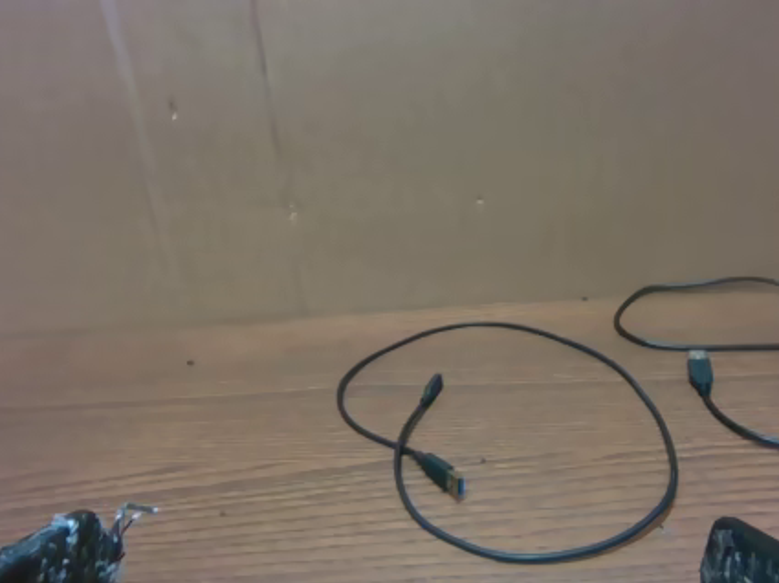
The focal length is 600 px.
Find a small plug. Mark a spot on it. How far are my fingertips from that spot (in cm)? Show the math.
Where the fingertips would meet: at (415, 545), depth ≈ 9.5 cm
Small plug: at (440, 470), depth ≈ 38.1 cm
Forward = object depth − fingertip depth = 38.1 − 9.5 = 28.6 cm
Right of the fingertips ≈ 1.6 cm
Down from the fingertips ≈ 5.7 cm
Total distance = √(forward² + right² + down²) = √(28.6² + 1.6² + 5.7²) = 29.2 cm
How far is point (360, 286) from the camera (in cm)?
64.0
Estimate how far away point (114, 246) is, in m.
0.64
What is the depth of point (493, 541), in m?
0.34
